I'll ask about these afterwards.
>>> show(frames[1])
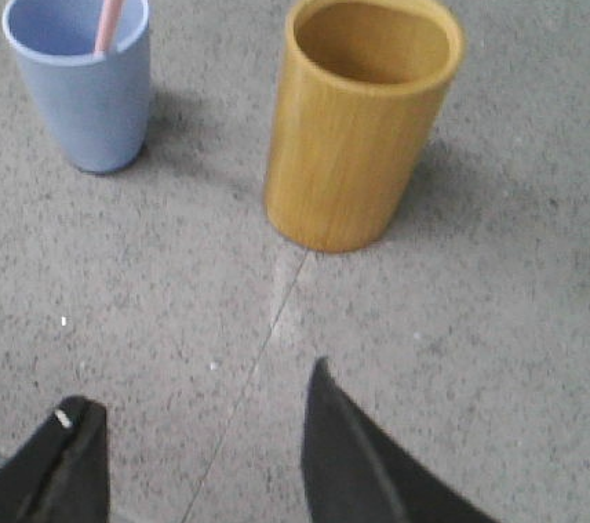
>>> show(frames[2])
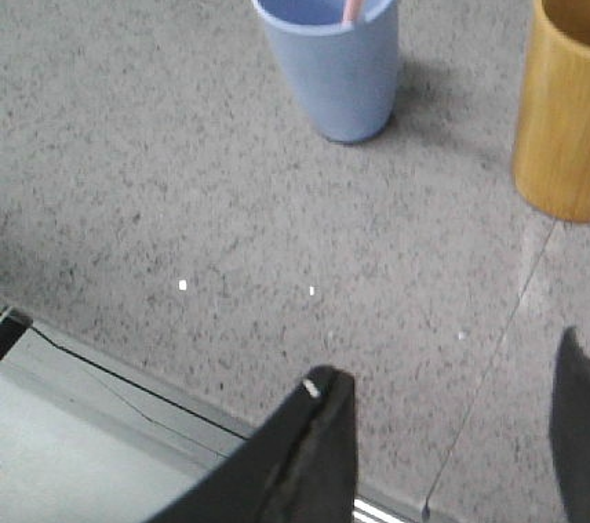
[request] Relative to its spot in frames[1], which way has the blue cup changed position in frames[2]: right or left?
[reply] right
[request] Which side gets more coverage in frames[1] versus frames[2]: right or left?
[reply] right
